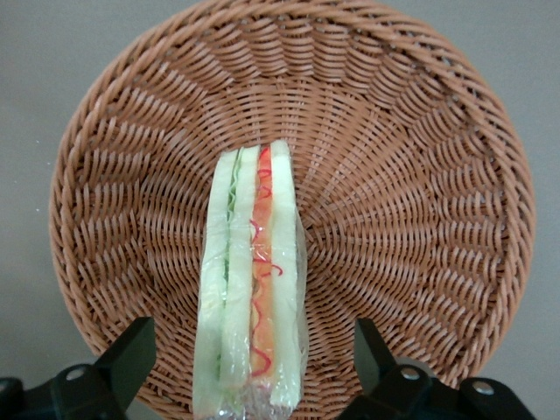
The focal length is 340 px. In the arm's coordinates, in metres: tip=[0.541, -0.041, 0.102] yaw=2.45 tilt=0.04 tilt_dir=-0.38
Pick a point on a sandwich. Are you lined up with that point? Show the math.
Sandwich: at (254, 290)
Spot straight below the gripper: (257, 323)
Gap right in the image ≈ -0.001 m
Gap up in the image ≈ 0.015 m
Image right, in the arm's axes = (cos(yaw), sin(yaw)) = (cos(2.45), sin(2.45)) = (-0.770, 0.638)
Image up, in the arm's axes = (-sin(yaw), cos(yaw)) = (-0.638, -0.770)
Move = gap right * image right + gap up * image up = -0.001 * (-0.770, 0.638) + 0.015 * (-0.638, -0.770) = (-0.009, -0.012) m
New position = tip + move = (0.541, -0.041) + (-0.009, -0.012) = (0.532, -0.053) m
Distance to move = sqrt((-0.009)^2 + (-0.012)^2) = 0.015 m
Lined up (within 0.02 m)? 0.015 < 0.02, so yes
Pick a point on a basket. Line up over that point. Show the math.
Basket: at (410, 175)
Spot straight below the gripper: (257, 323)
Gap right in the image ≈ 0.098 m
Gap up in the image ≈ 0.063 m
Image right, in the arm's axes = (cos(yaw), sin(yaw)) = (cos(2.45), sin(2.45)) = (-0.770, 0.638)
Image up, in the arm's axes = (-sin(yaw), cos(yaw)) = (-0.638, -0.770)
Move = gap right * image right + gap up * image up = 0.098 * (-0.770, 0.638) + 0.063 * (-0.638, -0.770) = (-0.116, 0.014) m
New position = tip + move = (0.541, -0.041) + (-0.116, 0.014) = (0.425, -0.027) m
Distance to move = sqrt((-0.116)^2 + 0.014^2) = 0.117 m
Lined up to begin with (within 0.02 m)? 0.117 >= 0.02, so no
